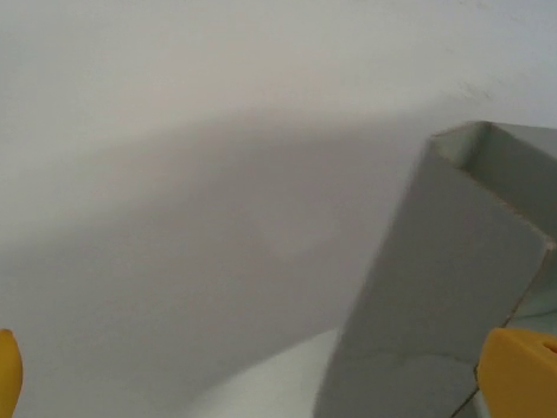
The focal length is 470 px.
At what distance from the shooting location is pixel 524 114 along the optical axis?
0.382m

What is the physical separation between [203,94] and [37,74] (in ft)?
0.282

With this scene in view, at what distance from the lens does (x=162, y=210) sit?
209mm

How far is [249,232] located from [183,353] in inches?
2.55

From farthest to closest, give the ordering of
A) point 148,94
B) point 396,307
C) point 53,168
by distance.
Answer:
point 148,94, point 53,168, point 396,307

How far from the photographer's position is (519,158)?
14.7 centimetres

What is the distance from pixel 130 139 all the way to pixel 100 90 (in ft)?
0.108

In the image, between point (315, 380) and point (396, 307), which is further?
point (315, 380)

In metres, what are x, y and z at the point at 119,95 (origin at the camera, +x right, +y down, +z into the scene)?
(-0.082, -0.059, 0.231)

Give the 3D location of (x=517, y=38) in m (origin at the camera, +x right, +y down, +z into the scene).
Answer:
(0.228, -0.164, 0.452)

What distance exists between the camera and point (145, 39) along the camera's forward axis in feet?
0.847

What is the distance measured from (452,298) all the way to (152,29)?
224 mm

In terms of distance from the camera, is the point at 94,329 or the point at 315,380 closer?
the point at 94,329

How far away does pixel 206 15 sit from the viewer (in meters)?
0.290

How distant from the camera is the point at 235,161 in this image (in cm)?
24.1

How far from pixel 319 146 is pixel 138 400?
166 mm

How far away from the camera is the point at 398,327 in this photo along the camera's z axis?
145 mm

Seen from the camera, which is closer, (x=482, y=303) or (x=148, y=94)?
(x=482, y=303)

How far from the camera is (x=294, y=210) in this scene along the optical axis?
0.240 meters

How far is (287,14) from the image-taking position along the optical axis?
325 millimetres

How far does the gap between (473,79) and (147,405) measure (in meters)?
0.341

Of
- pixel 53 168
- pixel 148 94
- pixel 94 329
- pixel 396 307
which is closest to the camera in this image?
pixel 396 307

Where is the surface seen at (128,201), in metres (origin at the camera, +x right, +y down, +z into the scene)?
(-0.067, -0.003, 0.204)
